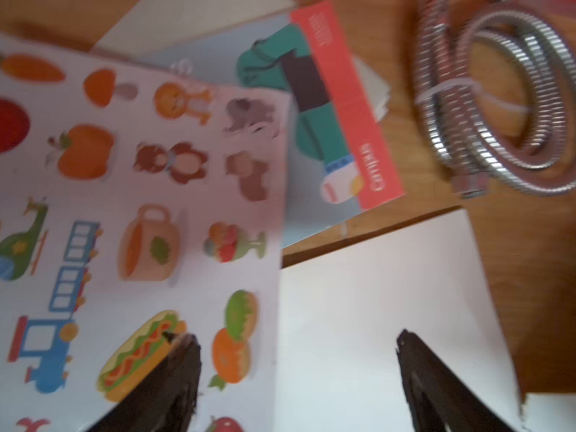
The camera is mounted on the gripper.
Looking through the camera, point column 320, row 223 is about 186 mm away.
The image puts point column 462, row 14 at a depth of 220 mm.
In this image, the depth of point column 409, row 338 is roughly 89 mm.
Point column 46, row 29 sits 164 mm from the camera.
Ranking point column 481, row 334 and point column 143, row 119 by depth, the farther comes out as point column 481, row 334.
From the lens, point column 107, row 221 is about 154 mm away.
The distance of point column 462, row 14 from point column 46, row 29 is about 339 mm.
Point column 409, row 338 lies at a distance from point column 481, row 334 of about 170 mm.
